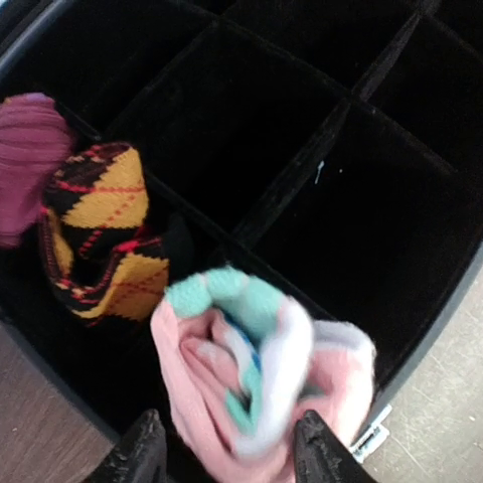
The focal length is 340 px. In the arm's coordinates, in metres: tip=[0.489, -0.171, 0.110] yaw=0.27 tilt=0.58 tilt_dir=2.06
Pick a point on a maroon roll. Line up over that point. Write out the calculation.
Maroon roll: at (22, 166)
Spot straight below the gripper: (229, 427)
Gap right in the picture ≈ -0.110 m
Gap up in the picture ≈ 0.101 m
Picture right, in the arm's axes = (cos(yaw), sin(yaw)) = (cos(0.27), sin(0.27)) = (0.964, 0.267)
Picture up, in the arm's axes = (-sin(yaw), cos(yaw)) = (-0.267, 0.964)
Move = gap right × picture right + gap up × picture up = -0.110 × (0.964, 0.267) + 0.101 × (-0.267, 0.964) = (-0.133, 0.068) m
New position = tip + move = (0.489, -0.171) + (-0.133, 0.068) = (0.356, -0.103) m
Distance to move = √((-0.133)² + 0.068²) = 0.149 m
Already lined up (within 0.02 m)? 0.149 ≥ 0.02, so no
